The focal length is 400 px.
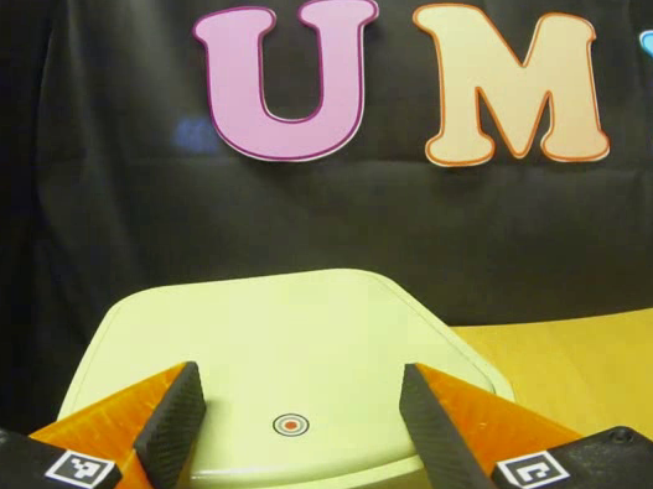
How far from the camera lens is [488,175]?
604 mm

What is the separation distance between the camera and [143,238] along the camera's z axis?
30.02 inches

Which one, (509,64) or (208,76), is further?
(208,76)

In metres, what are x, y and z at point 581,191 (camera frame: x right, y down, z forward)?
(0.451, -0.092, 0.588)

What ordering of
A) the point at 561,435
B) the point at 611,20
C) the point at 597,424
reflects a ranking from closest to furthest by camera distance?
the point at 561,435
the point at 597,424
the point at 611,20

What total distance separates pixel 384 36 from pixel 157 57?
15.83 inches

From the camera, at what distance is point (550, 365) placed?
1.838 feet

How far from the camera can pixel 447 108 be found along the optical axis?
0.568 meters

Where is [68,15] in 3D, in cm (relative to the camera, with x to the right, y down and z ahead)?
(-51.9, -50.7, 54.0)

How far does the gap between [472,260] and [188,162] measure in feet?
1.803

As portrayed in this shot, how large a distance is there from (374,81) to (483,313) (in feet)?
1.744

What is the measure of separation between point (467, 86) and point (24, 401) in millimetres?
1039

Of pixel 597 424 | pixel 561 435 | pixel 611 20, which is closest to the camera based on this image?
pixel 561 435

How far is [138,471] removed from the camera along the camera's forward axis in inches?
3.17

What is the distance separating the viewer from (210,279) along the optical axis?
781mm

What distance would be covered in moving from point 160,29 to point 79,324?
2.477 ft

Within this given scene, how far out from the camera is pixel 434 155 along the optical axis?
0.606 meters

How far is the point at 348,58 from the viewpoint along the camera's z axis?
55.4 cm

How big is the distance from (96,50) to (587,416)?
3.596ft

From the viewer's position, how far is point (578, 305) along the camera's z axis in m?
0.696

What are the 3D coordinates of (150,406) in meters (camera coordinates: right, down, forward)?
(-0.057, 0.064, 0.114)

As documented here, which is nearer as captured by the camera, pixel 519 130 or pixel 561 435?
pixel 561 435
